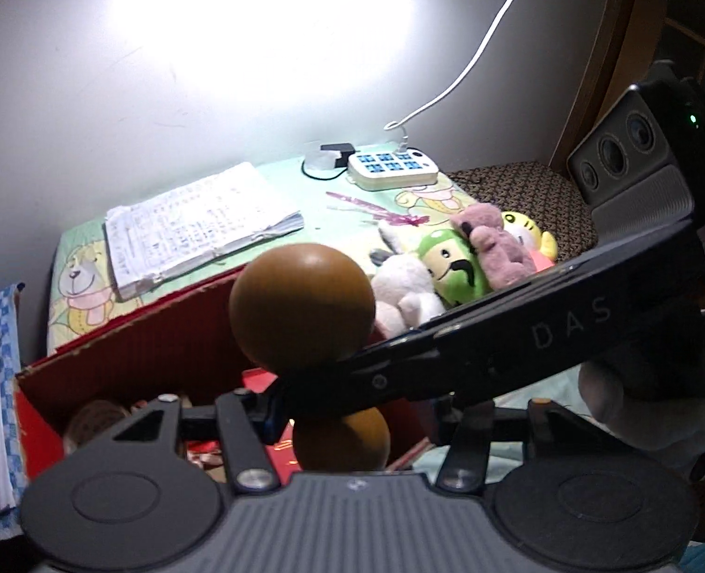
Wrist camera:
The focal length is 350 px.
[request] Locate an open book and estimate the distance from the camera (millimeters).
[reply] <195, 225>, 466 mm
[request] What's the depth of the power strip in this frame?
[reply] 613 mm
